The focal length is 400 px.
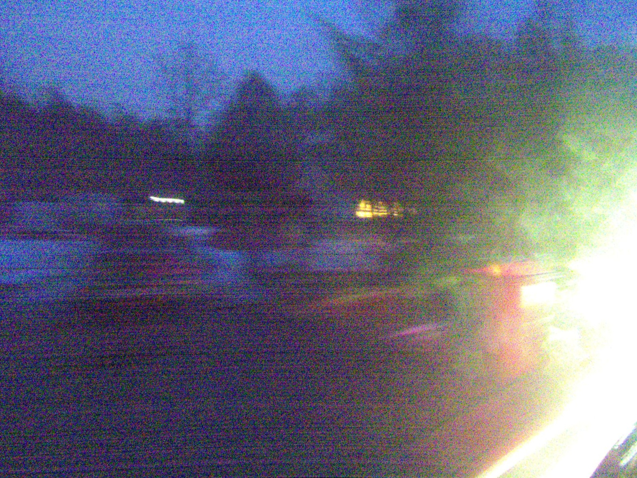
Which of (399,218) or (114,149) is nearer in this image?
(399,218)

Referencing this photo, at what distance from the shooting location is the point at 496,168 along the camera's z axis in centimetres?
1023

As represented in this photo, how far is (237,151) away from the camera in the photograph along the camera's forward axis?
18266 millimetres

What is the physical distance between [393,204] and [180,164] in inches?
2031

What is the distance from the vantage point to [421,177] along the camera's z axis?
789cm

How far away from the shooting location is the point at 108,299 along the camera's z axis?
17.5 ft

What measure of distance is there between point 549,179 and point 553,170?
700 mm

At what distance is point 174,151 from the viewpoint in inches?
2155

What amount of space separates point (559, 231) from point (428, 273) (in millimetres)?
6961

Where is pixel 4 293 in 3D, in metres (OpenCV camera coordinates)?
(-5.61, 0.94, 7.12)

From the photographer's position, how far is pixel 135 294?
535 centimetres

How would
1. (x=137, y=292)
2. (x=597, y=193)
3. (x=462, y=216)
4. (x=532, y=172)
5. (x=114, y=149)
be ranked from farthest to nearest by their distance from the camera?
(x=114, y=149), (x=597, y=193), (x=532, y=172), (x=462, y=216), (x=137, y=292)

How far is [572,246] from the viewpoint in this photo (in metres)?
13.5

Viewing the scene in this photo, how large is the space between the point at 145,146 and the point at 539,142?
60.8 m

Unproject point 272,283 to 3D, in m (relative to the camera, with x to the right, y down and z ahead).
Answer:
(-0.82, 0.78, 7.19)

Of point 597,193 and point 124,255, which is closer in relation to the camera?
point 124,255

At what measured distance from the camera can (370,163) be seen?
7939 mm

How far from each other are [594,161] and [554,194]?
6.10 feet

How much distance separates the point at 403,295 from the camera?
7.44 meters

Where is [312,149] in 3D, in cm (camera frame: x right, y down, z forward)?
(-11, -163, 742)

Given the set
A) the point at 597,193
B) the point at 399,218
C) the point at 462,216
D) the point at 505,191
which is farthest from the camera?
the point at 597,193

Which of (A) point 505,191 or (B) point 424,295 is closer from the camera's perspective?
(B) point 424,295

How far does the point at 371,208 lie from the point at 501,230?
467 cm
